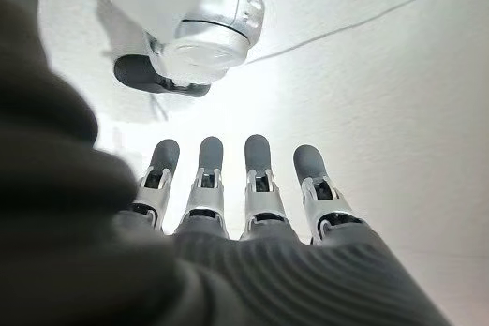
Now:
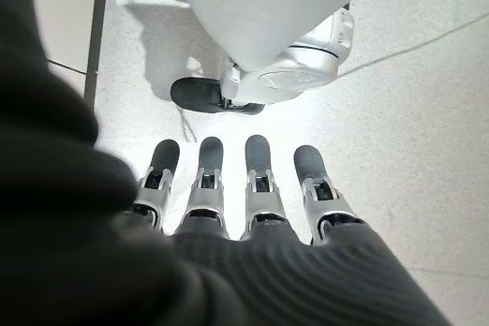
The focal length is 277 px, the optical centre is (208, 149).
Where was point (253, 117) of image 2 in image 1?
[200, 100]
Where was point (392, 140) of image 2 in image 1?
[330, 122]
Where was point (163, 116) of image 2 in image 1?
[107, 95]
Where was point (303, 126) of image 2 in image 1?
[248, 108]
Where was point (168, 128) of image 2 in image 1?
[112, 107]
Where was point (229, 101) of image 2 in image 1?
[170, 81]
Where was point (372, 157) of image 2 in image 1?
[311, 138]
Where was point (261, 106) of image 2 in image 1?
[205, 87]
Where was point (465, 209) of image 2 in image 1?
[394, 187]
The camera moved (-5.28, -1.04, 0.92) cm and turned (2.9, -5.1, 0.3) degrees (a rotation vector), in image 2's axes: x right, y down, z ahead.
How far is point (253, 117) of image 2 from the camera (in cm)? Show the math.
Same point in image 1: (200, 100)
Lens distortion: small
Without the rotation = (200, 100) rotated by (-2.9, 5.1, -0.3) degrees = (224, 114)
Parallax in x = 224 - 253 = -29 px
Pixels from centre = 224 - 208 = 16 px
Depth = (focal length × move right - pixels from centre × move ahead) / parallax = (277 × (-5.28) - 16 × 0.92) / (-29) = (-1462.56 - 14.72) / (-29) = -1477.28 / (-29) = 50.9 cm
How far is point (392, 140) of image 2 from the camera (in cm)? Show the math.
Same point in image 1: (330, 122)
Lens distortion: small
Without the rotation = (330, 122) rotated by (-2.9, 5.1, -0.3) degrees = (360, 134)
Parallax in x = 360 - 392 = -32 px
Pixels from centre = 360 - 208 = 152 px
Depth = (focal length × move right - pixels from centre × move ahead) / parallax = (277 × (-5.28) - 152 × 0.92) / (-32) = (-1462.56 - 139.84) / (-32) = -1602.4 / (-32) = 50.1 cm
